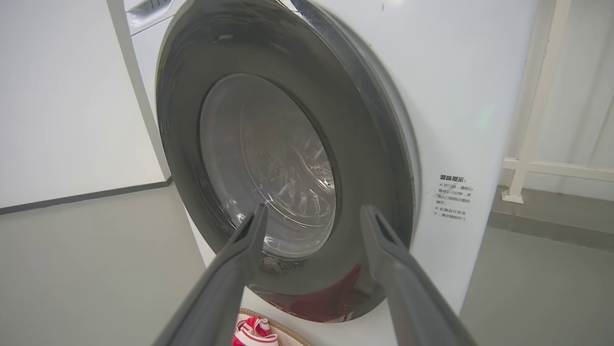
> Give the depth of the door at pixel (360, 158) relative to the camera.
The depth of the door at pixel (360, 158) is 21.7cm.
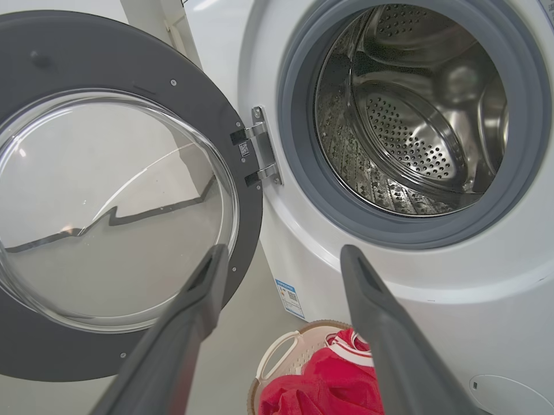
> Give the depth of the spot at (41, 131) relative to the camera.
The depth of the spot at (41, 131) is 29.1cm.
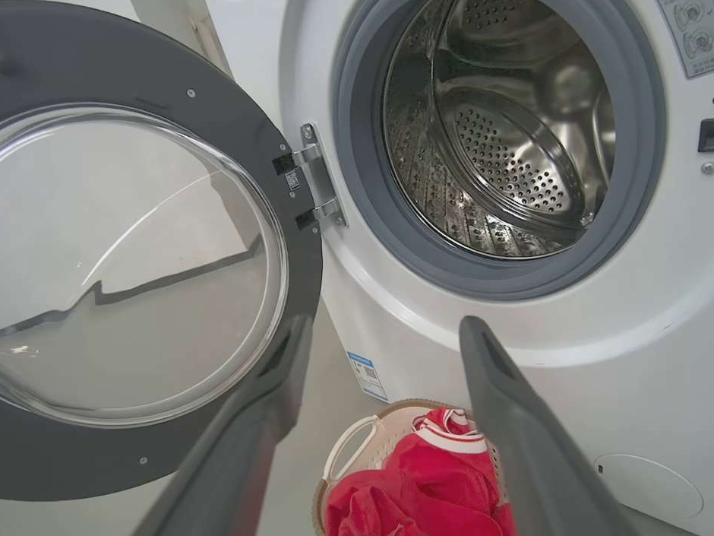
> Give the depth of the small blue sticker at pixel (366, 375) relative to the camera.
The depth of the small blue sticker at pixel (366, 375) is 67.9cm.
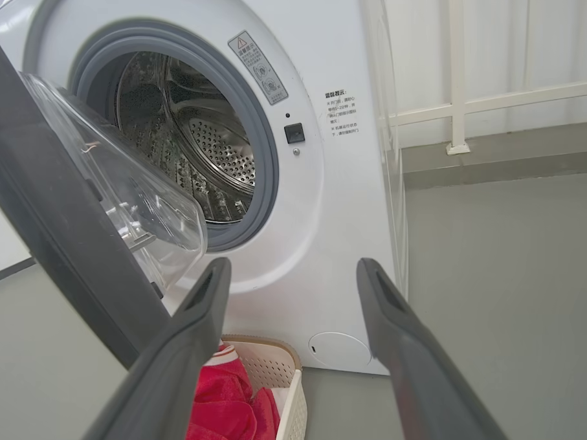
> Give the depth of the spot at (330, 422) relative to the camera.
The depth of the spot at (330, 422) is 50.1cm.
